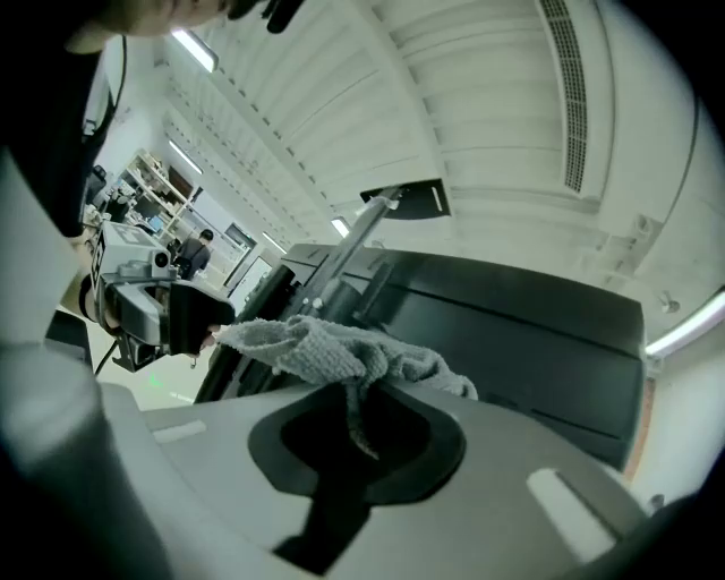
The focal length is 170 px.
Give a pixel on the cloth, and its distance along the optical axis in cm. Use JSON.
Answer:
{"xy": [330, 352], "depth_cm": 8.8}

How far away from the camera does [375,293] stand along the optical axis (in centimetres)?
30.6

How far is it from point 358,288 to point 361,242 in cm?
11.0

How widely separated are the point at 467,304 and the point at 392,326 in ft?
0.431

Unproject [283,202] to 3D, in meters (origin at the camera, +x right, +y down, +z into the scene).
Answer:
(-1.603, -1.782, 3.062)

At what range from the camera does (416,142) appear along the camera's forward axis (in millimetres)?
968

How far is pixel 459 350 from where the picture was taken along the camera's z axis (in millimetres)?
213

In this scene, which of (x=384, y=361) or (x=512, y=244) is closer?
(x=384, y=361)

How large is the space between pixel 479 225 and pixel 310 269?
5.361 ft

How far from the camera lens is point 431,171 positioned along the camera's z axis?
1129 mm

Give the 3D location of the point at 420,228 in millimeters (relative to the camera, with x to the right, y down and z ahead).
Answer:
(667, -708, 1840)

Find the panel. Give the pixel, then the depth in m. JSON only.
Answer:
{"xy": [510, 330], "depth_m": 0.195}

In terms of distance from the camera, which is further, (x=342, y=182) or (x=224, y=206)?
(x=224, y=206)

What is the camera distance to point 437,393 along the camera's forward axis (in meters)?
0.072

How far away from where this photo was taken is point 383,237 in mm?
2427

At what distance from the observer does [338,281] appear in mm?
218

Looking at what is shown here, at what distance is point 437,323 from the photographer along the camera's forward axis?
25.5 cm

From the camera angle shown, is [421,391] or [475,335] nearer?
[421,391]

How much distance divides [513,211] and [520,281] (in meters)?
1.430
